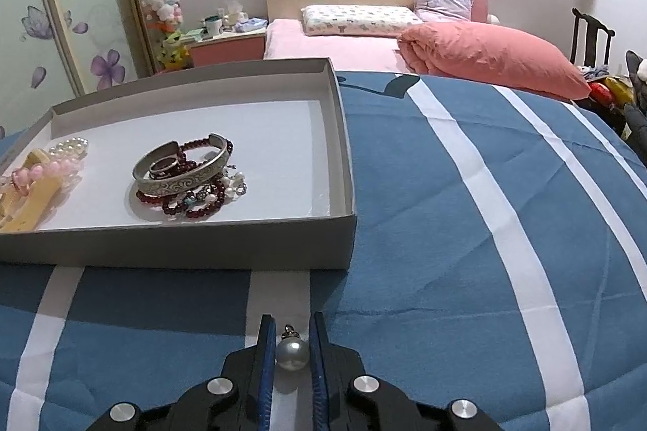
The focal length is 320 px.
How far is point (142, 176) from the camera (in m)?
0.197
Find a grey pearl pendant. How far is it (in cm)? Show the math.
Pixel: (291, 352)
Endpoints: (286, 370), (300, 335)
Apparent size = √((300 - 286)² + (370 - 335)²) = 38 px
True size ≈ 1.5 cm
Distance from the camera = focal length · true size / apparent size = 320 · 1.5 / 38 = 12.6 cm
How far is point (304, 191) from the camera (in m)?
0.184
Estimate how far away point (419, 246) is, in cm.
15.4
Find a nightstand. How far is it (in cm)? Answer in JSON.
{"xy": [231, 46], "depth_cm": 156.2}
